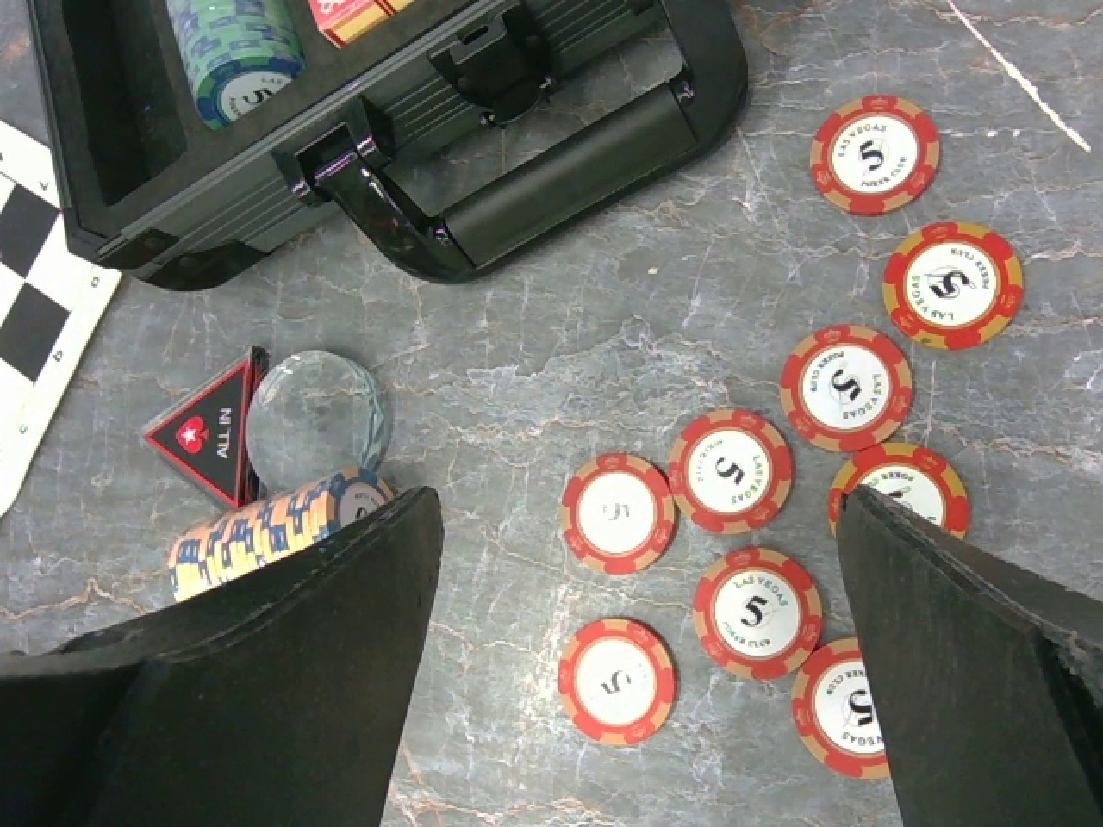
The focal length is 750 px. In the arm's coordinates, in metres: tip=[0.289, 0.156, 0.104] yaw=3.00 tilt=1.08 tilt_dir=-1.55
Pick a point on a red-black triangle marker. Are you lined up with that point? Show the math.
Red-black triangle marker: at (195, 435)
Going straight down, the gripper lands at: (724, 515)
Offset right in the picture ~ -0.214 m
Offset up in the picture ~ 0.033 m
Picture right, in the arm's axes = (cos(yaw), sin(yaw)) = (cos(3.00), sin(3.00)) = (-0.990, 0.141)
Picture up, in the arm's axes = (-sin(yaw), cos(yaw)) = (-0.141, -0.990)
Move = offset right * picture right + offset up * picture up = -0.214 * (-0.990, 0.141) + 0.033 * (-0.141, -0.990) = (0.207, -0.063) m
Target = tip + move = (0.289, 0.156) + (0.207, -0.063) = (0.496, 0.093) m
Length of the move = sqrt(0.207**2 + (-0.063)**2) = 0.216 m
Lined up (within 0.02 m)? 0.216 >= 0.02, so no
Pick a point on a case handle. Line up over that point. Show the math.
Case handle: at (667, 128)
Going straight down, the gripper lands at: (724, 515)
Offset right in the picture ~ -0.012 m
Offset up in the picture ~ 0.122 m
Picture right, in the arm's axes = (cos(yaw), sin(yaw)) = (cos(3.00), sin(3.00)) = (-0.990, 0.141)
Picture up, in the arm's axes = (-sin(yaw), cos(yaw)) = (-0.141, -0.990)
Move = offset right * picture right + offset up * picture up = -0.012 * (-0.990, 0.141) + 0.122 * (-0.141, -0.990) = (-0.005, -0.122) m
Target = tip + move = (0.289, 0.156) + (-0.005, -0.122) = (0.284, 0.034) m
Length of the move = sqrt((-0.005)**2 + (-0.122)**2) = 0.122 m
Lined up to begin with (within 0.02 m)? 0.122 >= 0.02, so no
